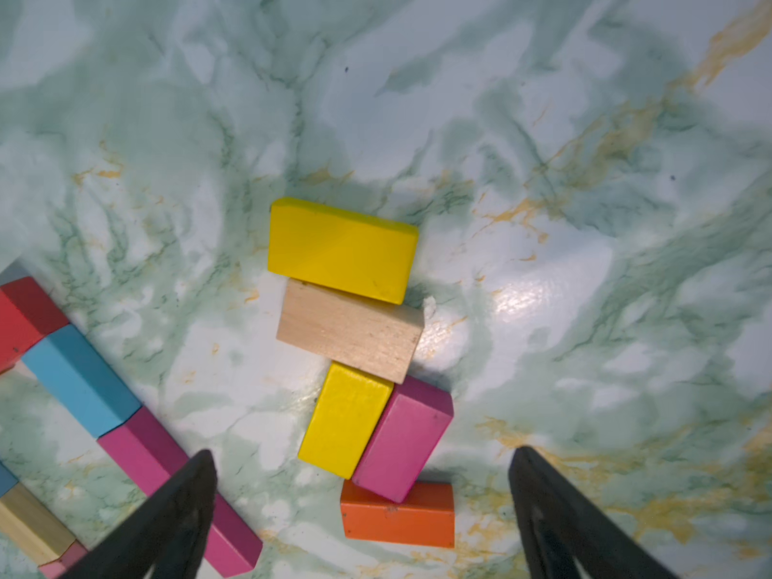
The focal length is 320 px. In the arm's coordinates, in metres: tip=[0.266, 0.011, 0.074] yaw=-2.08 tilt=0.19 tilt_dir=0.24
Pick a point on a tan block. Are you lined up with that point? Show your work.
Tan block: pixel (360, 330)
Going straight down, the gripper lands at: (371, 367)
Offset right in the picture ≈ -0.006 m
Offset up in the picture ≈ 0.017 m
Picture right, in the arm's axes = (cos(yaw), sin(yaw)) = (cos(-2.08), sin(-2.08)) = (-0.487, -0.873)
Picture up, in the arm's axes = (-sin(yaw), cos(yaw)) = (0.873, -0.487)
Move = offset right × picture right + offset up × picture up = -0.006 × (-0.487, -0.873) + 0.017 × (0.873, -0.487) = (0.018, -0.003) m
Goal = tip + move = (0.266, 0.011) + (0.018, -0.003) = (0.284, 0.008) m
Distance to move = √(0.018² + (-0.003)²) = 0.018 m
Lined up (within 0.02 m)? 0.018 < 0.02, so yes
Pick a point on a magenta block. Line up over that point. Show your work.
Magenta block: pixel (415, 419)
Going straight down, the gripper lands at: (371, 367)
Offset right in the picture ≈ 0.020 m
Offset up in the picture ≈ -0.023 m
Picture right, in the arm's axes = (cos(yaw), sin(yaw)) = (cos(-2.08), sin(-2.08)) = (-0.487, -0.873)
Picture up, in the arm's axes = (-sin(yaw), cos(yaw)) = (0.873, -0.487)
Move = offset right × picture right + offset up × picture up = 0.020 × (-0.487, -0.873) + (-0.023) × (0.873, -0.487) = (-0.030, -0.006) m
Goal = tip + move = (0.266, 0.011) + (-0.030, -0.006) = (0.236, 0.005) m
Distance to move = √((-0.030)² + (-0.006)²) = 0.031 m
Lined up to begin with (within 0.02 m)? 0.031 ≥ 0.02, so no
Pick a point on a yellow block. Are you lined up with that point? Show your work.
Yellow block: pixel (332, 248)
Going straight down, the gripper lands at: (371, 367)
Offset right in the picture ≈ -0.017 m
Offset up in the picture ≈ 0.050 m
Picture right, in the arm's axes = (cos(yaw), sin(yaw)) = (cos(-2.08), sin(-2.08)) = (-0.487, -0.873)
Picture up, in the arm's axes = (-sin(yaw), cos(yaw)) = (0.873, -0.487)
Move = offset right × picture right + offset up × picture up = -0.017 × (-0.487, -0.873) + 0.050 × (0.873, -0.487) = (0.052, -0.010) m
Goal = tip + move = (0.266, 0.011) + (0.052, -0.010) = (0.318, 0.001) m
Distance to move = √(0.052² + (-0.010)²) = 0.053 m
Lined up (within 0.02 m)? 0.053 ≥ 0.02, so no
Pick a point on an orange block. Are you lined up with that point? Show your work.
Orange block: pixel (419, 521)
Going straight down, the gripper lands at: (371, 367)
Offset right in the picture ≈ 0.026 m
Offset up in the picture ≈ -0.085 m
Picture right, in the arm's axes = (cos(yaw), sin(yaw)) = (cos(-2.08), sin(-2.08)) = (-0.487, -0.873)
Picture up, in the arm's axes = (-sin(yaw), cos(yaw)) = (0.873, -0.487)
Move = offset right × picture right + offset up × picture up = 0.026 × (-0.487, -0.873) + (-0.085) × (0.873, -0.487) = (-0.087, 0.019) m
Goal = tip + move = (0.266, 0.011) + (-0.087, 0.019) = (0.179, 0.030) m
Distance to move = √((-0.087)² + 0.019²) = 0.089 m
Lined up (within 0.02 m)? 0.089 ≥ 0.02, so no
